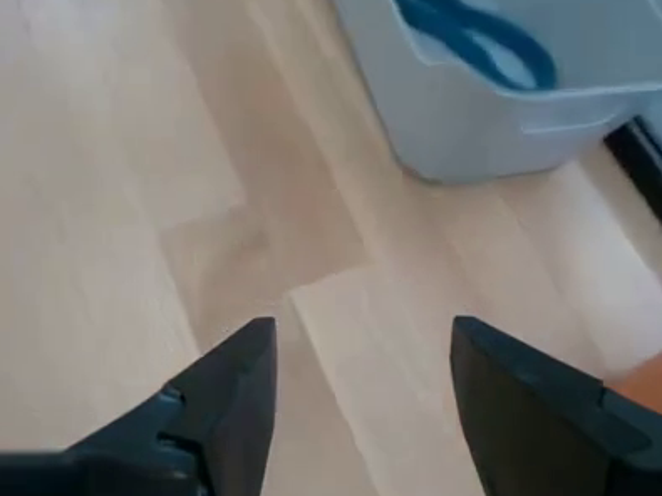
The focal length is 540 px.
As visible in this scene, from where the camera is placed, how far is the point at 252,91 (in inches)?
11.81

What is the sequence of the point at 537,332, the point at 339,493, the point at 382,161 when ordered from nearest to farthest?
the point at 339,493 < the point at 537,332 < the point at 382,161

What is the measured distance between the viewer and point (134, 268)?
238mm

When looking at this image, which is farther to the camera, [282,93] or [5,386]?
[282,93]

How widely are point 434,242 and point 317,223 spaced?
0.211 feet

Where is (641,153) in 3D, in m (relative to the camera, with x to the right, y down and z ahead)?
(0.193, -0.059, 0.349)

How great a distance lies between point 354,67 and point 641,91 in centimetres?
15.2

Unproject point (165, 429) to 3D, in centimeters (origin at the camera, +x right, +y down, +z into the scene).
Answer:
(-2.0, 2.2, 6.3)

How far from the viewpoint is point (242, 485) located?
0.252ft

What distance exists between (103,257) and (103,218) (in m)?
0.02

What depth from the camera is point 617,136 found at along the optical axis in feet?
1.17

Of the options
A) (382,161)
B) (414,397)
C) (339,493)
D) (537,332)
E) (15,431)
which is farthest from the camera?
(382,161)

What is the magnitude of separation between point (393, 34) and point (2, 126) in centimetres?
19.5

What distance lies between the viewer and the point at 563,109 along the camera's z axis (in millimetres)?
265

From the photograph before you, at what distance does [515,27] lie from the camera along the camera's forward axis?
368mm

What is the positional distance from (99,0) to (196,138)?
0.339 feet

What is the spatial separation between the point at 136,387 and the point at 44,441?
38mm

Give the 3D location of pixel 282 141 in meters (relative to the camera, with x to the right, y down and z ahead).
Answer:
(-0.026, -0.057, 0.291)

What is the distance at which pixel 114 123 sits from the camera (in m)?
0.27

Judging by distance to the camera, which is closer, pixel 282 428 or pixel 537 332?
pixel 282 428

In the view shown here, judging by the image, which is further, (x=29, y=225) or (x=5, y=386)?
(x=29, y=225)

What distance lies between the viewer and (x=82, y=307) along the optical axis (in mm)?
224

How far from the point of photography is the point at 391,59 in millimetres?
287
